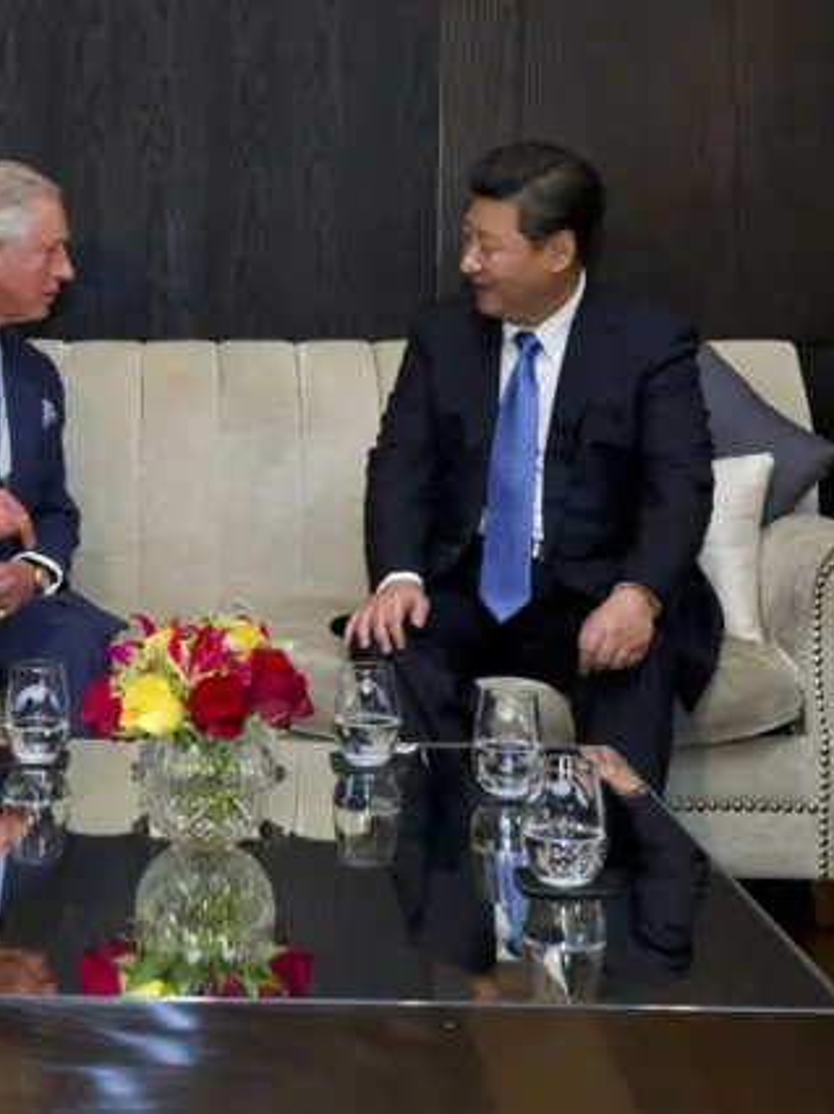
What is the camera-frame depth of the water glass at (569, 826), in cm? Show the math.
Opposite edges: (561, 748), (566, 888)
Real span across the view ≈ 15.3 cm
Span in pixels = √((566 − 561)² + (888 − 748)²) = 140 px
Focal length ≈ 2320 px
Distance = focal length × real span ÷ span in pixels = 2320 × 15.3 ÷ 140 = 253.5 cm
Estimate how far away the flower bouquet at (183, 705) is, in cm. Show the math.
Opposite edges: (130, 617), (306, 718)
Real span across the view ≈ 22.5 cm
Span in pixels = √((306 − 130)² + (718 − 617)²) = 203 px
Distance = focal length × real span ÷ span in pixels = 2320 × 22.5 ÷ 203 = 257.1 cm
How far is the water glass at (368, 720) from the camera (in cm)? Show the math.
Opposite edges: (368, 660), (368, 767)
Real span across the view ≈ 14.1 cm
Span in pixels = 767 − 660 = 107 px
Distance = focal length × real span ÷ span in pixels = 2320 × 14.1 ÷ 107 = 305.7 cm
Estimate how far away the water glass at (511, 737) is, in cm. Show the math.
Opposite edges: (510, 687), (504, 801)
Real span across the view ≈ 14.0 cm
Span in pixels = √((510 − 504)² + (801 − 687)²) = 114 px
Distance = focal length × real span ÷ span in pixels = 2320 × 14.0 ÷ 114 = 284.9 cm
